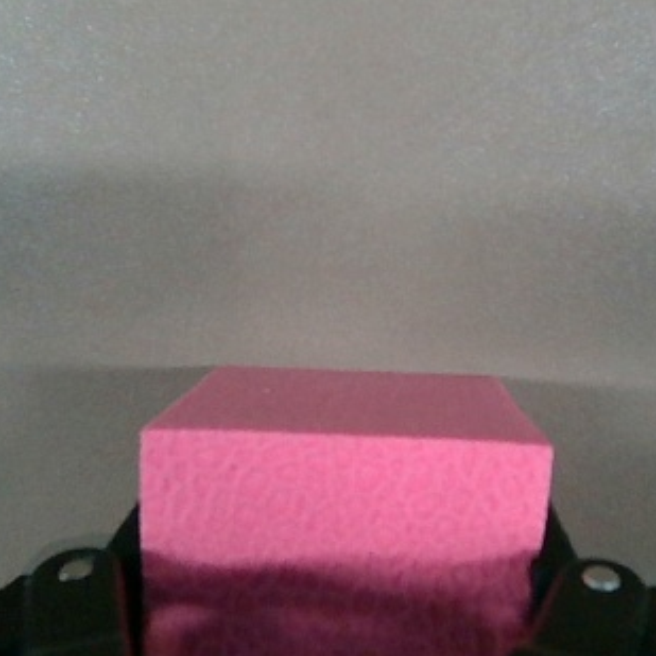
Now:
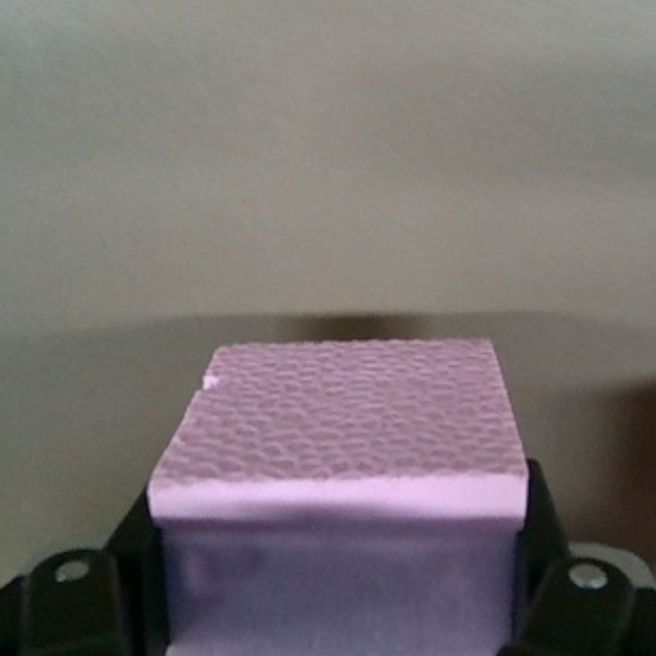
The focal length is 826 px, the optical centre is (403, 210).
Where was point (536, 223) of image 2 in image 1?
out of view
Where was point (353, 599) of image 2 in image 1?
out of view
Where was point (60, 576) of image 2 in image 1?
on the gripper
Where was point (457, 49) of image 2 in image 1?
out of view
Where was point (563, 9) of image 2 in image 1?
out of view
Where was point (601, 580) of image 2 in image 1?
on the gripper
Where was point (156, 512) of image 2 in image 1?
on the gripper
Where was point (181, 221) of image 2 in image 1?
out of view
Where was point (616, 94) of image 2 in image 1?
out of view
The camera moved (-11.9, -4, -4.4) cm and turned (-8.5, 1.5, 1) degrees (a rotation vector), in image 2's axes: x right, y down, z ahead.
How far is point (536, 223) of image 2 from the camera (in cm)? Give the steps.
In image 1: out of view, so can't triangulate
Depth ≈ 20.2 cm
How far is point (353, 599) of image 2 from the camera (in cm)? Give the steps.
In image 1: out of view, so can't triangulate
Depth ≈ 12.9 cm
